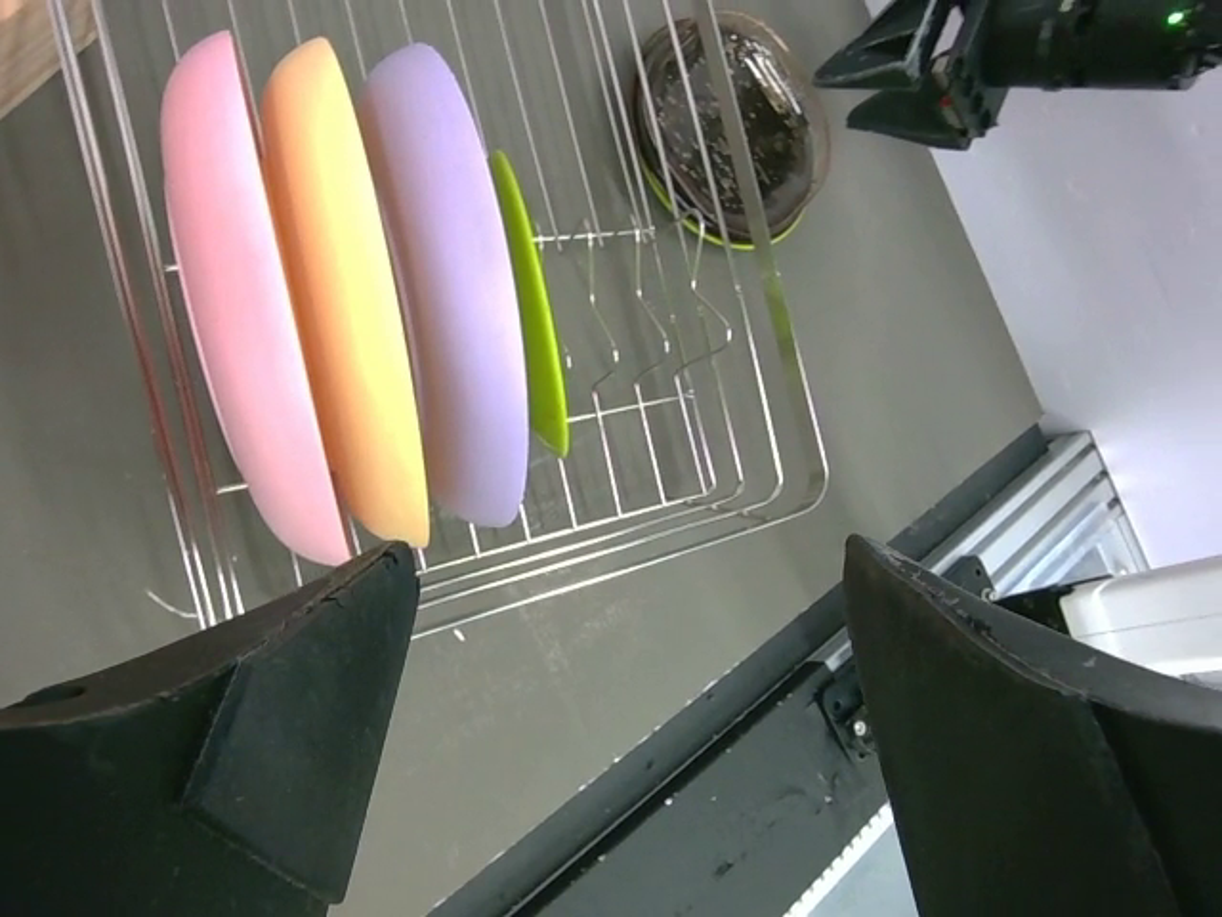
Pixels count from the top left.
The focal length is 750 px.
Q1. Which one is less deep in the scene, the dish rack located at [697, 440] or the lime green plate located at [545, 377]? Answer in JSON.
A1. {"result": "lime green plate"}

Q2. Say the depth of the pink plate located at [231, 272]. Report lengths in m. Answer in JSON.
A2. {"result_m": 0.201}

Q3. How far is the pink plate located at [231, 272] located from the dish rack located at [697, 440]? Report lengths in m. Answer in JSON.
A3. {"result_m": 0.344}

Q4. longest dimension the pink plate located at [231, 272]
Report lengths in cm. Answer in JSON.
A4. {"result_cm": 15.8}

